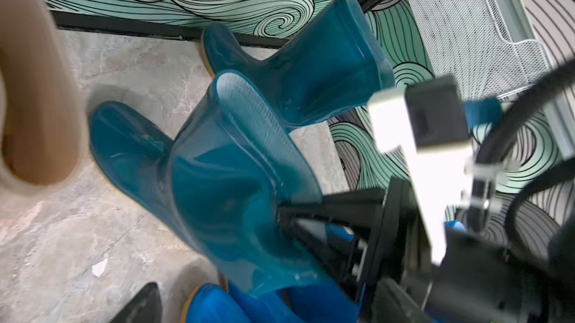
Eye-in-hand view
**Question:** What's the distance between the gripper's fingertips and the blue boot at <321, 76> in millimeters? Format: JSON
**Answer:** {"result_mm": 367}

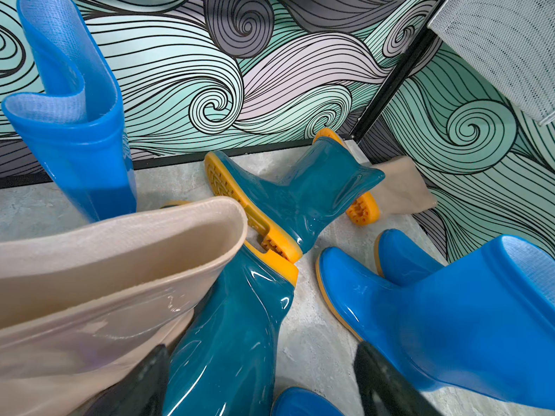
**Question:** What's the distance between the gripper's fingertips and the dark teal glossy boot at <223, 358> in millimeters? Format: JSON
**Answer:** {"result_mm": 214}

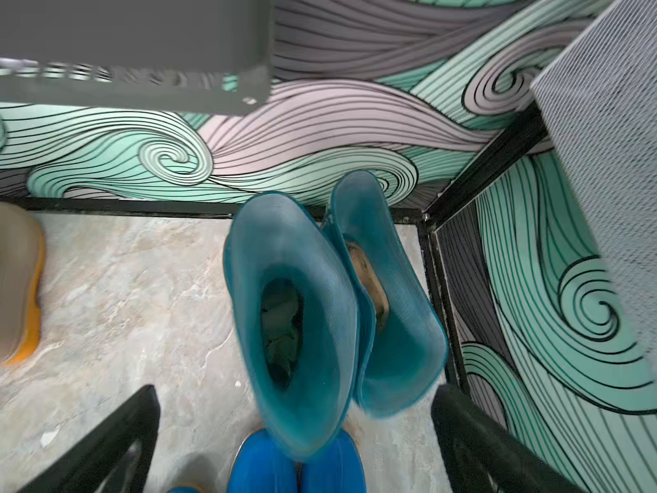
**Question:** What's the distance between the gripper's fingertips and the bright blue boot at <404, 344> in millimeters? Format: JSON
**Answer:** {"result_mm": 120}

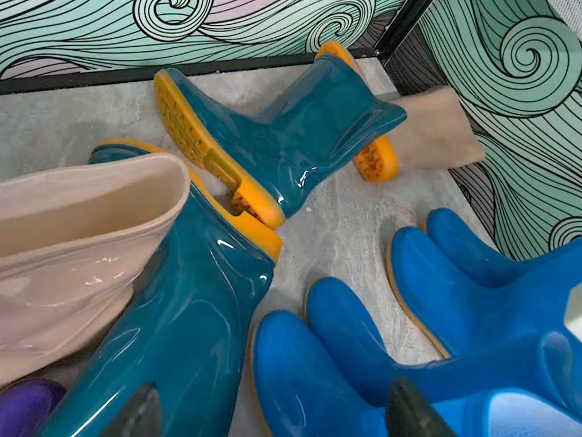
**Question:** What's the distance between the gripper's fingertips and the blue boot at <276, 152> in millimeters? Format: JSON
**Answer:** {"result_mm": 404}

